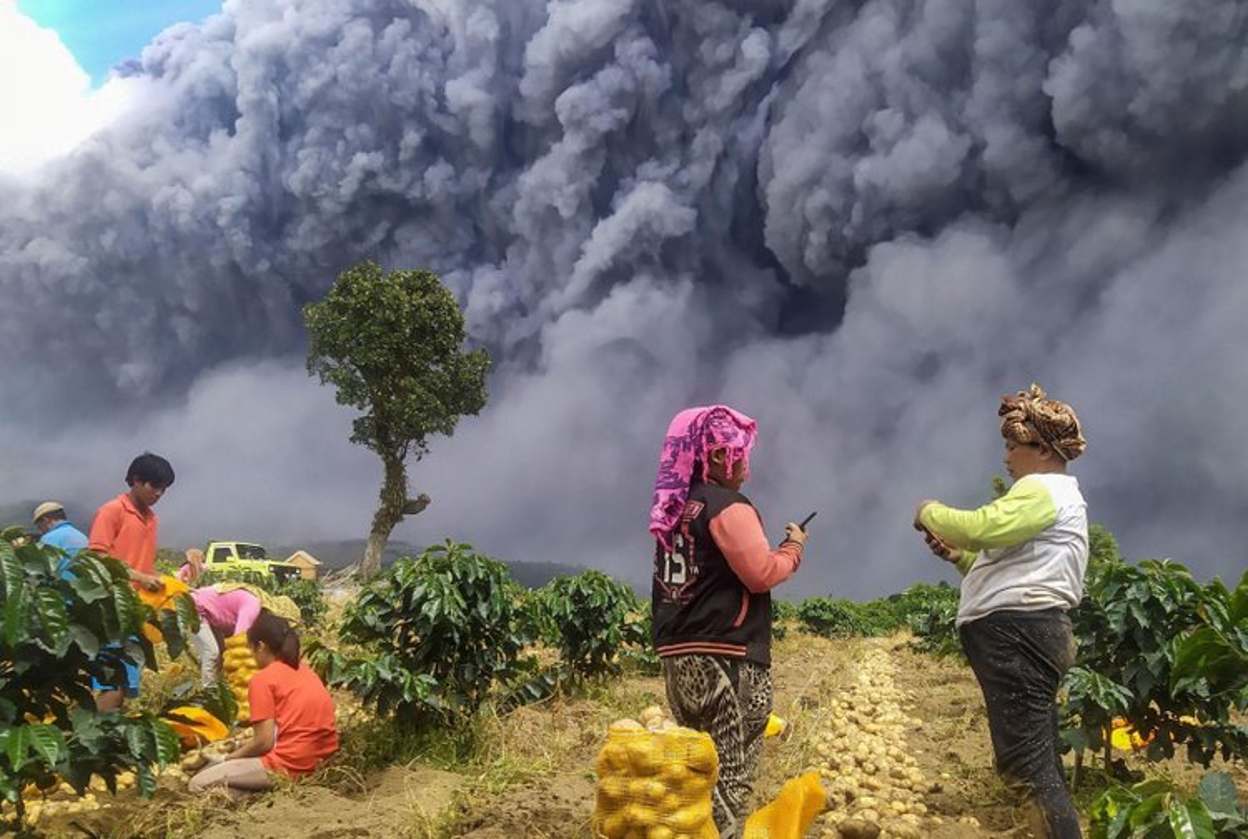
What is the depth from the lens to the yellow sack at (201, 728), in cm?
501.2
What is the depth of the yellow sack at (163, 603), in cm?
450.0
